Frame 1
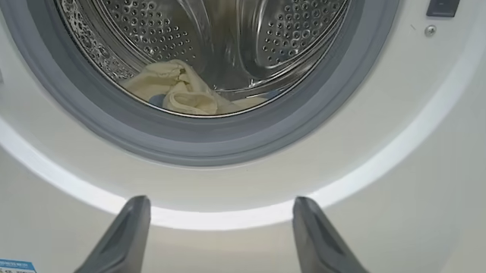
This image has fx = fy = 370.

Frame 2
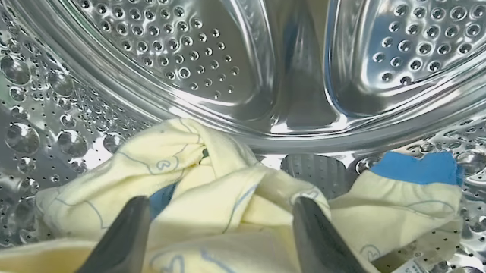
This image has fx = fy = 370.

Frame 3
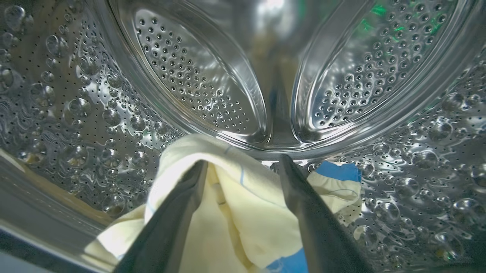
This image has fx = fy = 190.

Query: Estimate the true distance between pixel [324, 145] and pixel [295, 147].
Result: I get 5.3cm.
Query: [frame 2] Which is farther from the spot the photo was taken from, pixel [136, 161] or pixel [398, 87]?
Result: Pixel [398, 87], by depth.
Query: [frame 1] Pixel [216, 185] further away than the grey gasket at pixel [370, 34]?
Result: yes
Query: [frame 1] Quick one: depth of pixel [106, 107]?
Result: The camera is 37.3cm from pixel [106, 107].
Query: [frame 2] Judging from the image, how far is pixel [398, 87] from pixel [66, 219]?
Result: I'd say 29.6cm.
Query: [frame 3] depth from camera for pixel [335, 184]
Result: The camera is 27.0cm from pixel [335, 184].
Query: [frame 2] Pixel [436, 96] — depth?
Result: The camera is 33.7cm from pixel [436, 96].
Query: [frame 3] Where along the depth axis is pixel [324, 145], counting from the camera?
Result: The depth is 35.1cm.
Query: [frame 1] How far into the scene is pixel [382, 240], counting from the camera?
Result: Around 42.1cm.
